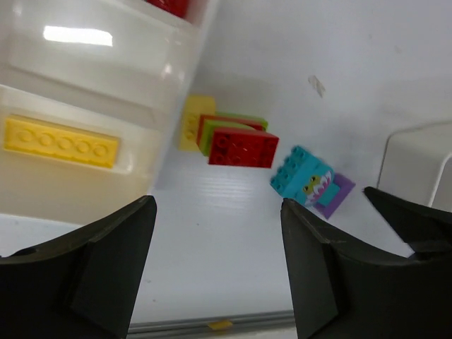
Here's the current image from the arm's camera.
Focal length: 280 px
If x increases rightward in the image, is the image x of the yellow brick located at [30, 135] minus the image x of the lime green brick located at [210, 125] positive or negative?
Negative
Someone meant to say 'the right one' of the lime green brick located at [210, 125] and the yellow brick located at [30, 135], as the camera sees them, but said 'the left one' by mistake. Which did they intend, the yellow brick located at [30, 135] or the lime green brick located at [210, 125]?
The lime green brick
